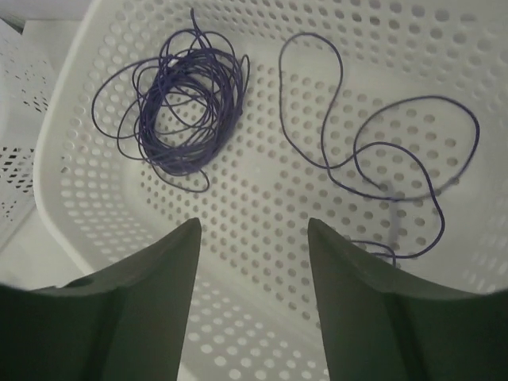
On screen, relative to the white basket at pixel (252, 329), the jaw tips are higher.
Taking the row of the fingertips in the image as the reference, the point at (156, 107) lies above it.
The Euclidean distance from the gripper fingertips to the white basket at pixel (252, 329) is 107 millimetres.
